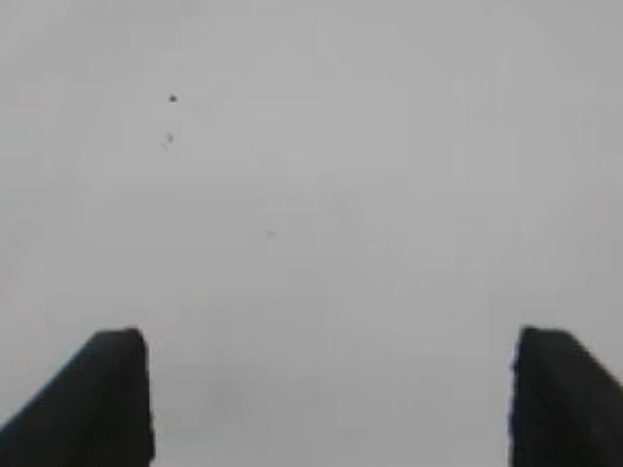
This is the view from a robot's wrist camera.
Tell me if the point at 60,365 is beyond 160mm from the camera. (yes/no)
yes

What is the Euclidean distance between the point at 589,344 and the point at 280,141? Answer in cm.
I'd say 13.7cm.

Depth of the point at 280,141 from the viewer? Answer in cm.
It's 42.1cm away.

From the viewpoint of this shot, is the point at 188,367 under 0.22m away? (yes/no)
no

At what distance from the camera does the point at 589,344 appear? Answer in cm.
Somewhere near 36.9cm.

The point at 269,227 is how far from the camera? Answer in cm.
40.1cm, roughly.

